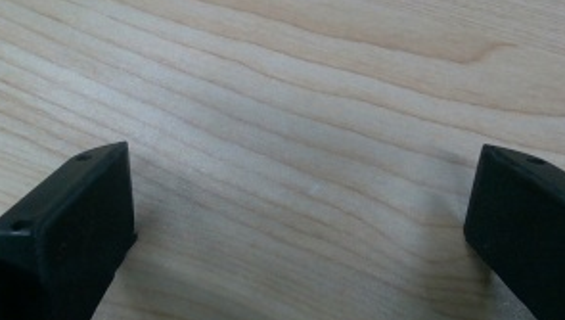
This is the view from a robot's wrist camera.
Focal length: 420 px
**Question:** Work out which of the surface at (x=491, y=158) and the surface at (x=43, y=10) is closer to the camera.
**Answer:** The surface at (x=491, y=158).

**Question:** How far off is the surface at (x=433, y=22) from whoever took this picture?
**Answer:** Around 0.135 m.

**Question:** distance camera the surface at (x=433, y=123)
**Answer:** Around 0.118 m.

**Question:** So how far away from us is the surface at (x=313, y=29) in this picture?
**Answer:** Around 0.131 m.

